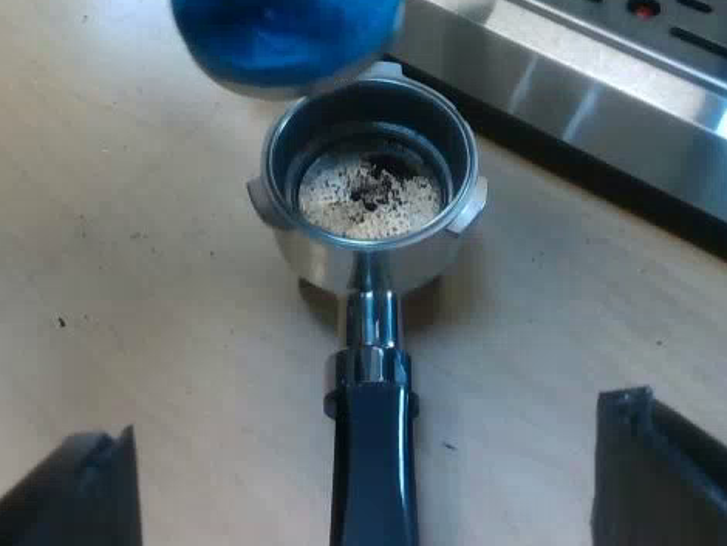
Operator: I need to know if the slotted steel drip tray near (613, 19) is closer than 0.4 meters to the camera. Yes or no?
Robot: yes
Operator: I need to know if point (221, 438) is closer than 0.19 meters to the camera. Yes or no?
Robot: no
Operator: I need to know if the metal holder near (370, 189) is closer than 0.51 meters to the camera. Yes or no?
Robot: yes
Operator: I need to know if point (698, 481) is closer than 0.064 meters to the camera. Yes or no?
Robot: no
